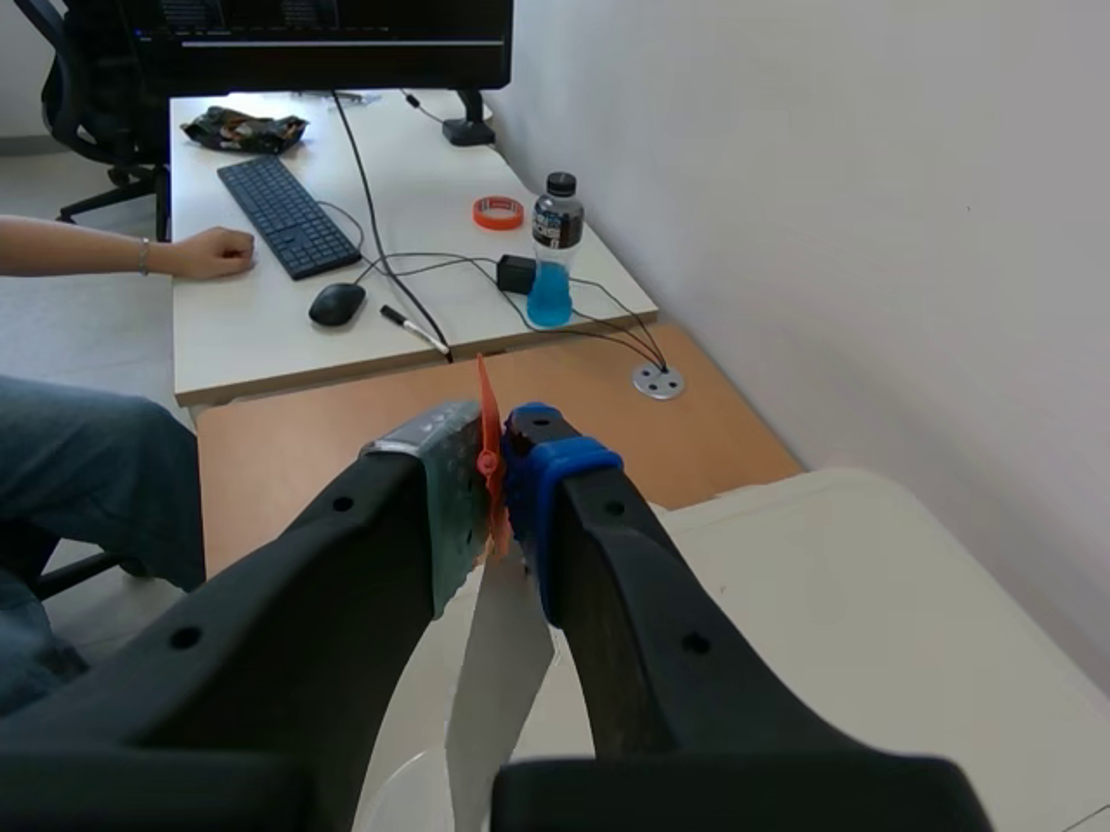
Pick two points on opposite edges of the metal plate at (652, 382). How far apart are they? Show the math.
Physical size ≈ 7.2 cm
Edge pixels: (633, 382), (684, 382)
Apparent size = 684 − 633 = 51 px
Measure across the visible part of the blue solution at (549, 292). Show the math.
Physical size ≈ 9.4 cm
Edge pixels: (549, 262), (549, 326)
Apparent size = 326 − 262 = 64 px
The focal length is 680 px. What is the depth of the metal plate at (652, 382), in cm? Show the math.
Distance from the camera = focal length × physical size / apparent size = 680 × 7.2 / 51 = 96.0 cm
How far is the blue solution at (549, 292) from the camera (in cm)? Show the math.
Distance from the camera = focal length × physical size / apparent size = 680 × 9.4 / 64 = 99.9 cm
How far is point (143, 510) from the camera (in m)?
1.10
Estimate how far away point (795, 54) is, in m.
0.73
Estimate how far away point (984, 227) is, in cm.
58.6
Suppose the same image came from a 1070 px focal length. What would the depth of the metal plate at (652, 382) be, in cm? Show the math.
Distance from the camera = focal length × physical size / apparent size = 1070 × 7.2 / 51 = 151.1 cm
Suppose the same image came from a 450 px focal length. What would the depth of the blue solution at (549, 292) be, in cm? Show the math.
Distance from the camera = focal length × physical size / apparent size = 450 × 9.4 / 64 = 66.1 cm
